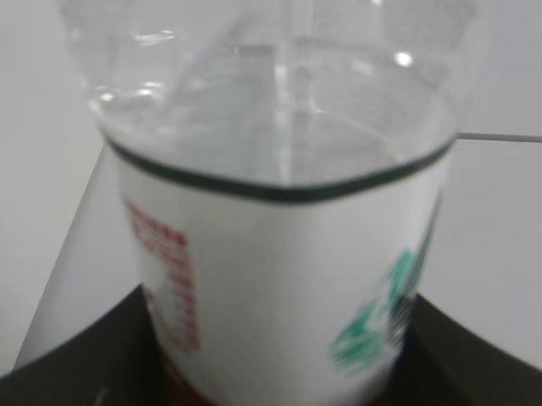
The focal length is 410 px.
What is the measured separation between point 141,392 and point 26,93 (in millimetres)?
268

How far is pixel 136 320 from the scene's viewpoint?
0.267 ft

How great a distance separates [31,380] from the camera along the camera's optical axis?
0.062 metres

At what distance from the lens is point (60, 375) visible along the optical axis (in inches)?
2.51

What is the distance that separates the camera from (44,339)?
1.030 feet

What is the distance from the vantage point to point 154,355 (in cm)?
8.4

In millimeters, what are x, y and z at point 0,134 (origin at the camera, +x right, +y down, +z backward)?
(-166, -33, -255)

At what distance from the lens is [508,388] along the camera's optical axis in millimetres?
58

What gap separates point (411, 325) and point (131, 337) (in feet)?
0.170

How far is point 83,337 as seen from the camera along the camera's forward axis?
0.252 feet

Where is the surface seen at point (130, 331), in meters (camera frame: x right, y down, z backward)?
(-0.026, 0.027, -0.078)

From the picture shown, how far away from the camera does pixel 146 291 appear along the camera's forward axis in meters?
0.093

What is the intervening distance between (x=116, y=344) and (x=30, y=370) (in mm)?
13

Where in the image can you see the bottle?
(279, 263)
